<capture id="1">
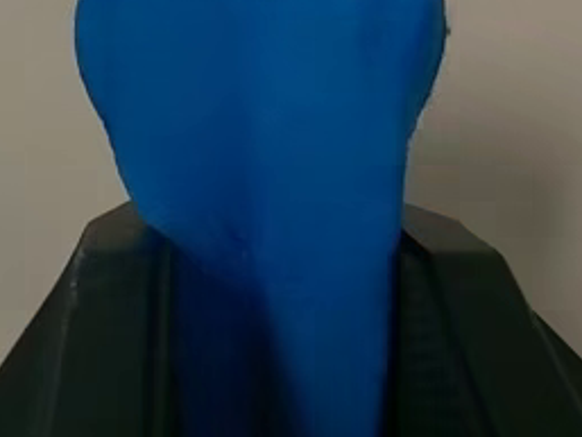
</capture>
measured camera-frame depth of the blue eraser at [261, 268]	0.08 m
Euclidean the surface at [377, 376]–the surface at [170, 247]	0.02 m
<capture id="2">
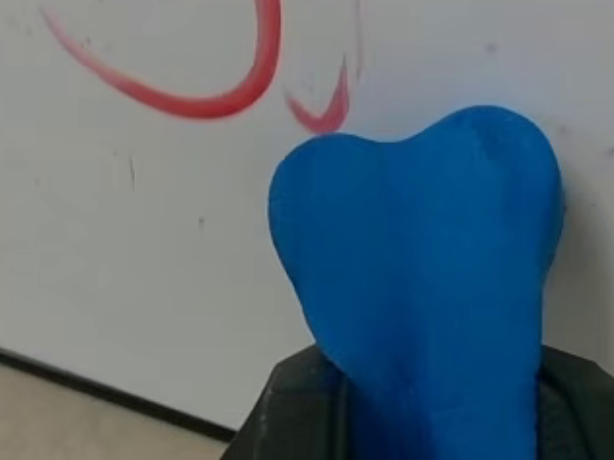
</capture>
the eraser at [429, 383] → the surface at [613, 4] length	0.05 m
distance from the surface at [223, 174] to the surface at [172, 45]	0.02 m
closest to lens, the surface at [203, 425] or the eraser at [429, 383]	The eraser at [429, 383]
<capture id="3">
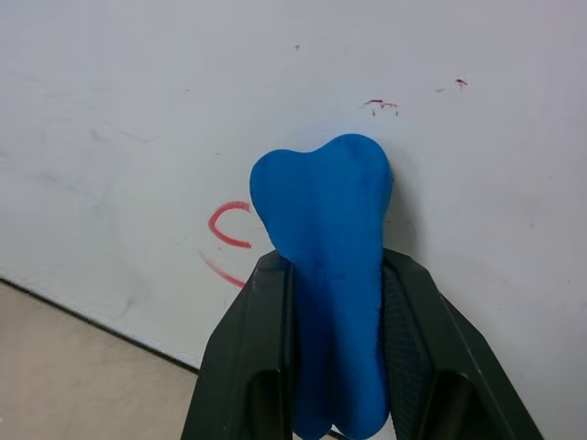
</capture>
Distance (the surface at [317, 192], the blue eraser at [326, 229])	0.01 m
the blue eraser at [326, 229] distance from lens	0.09 m
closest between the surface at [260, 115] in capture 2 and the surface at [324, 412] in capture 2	The surface at [324, 412] in capture 2
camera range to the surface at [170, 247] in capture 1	0.08 m
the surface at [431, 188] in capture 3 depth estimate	0.09 m
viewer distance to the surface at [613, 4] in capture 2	0.09 m
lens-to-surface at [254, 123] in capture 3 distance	0.10 m
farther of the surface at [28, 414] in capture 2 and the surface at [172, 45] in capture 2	The surface at [28, 414] in capture 2
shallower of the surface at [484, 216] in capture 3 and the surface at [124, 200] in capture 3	The surface at [484, 216] in capture 3
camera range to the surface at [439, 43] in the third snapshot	0.08 m
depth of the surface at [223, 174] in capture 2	0.12 m
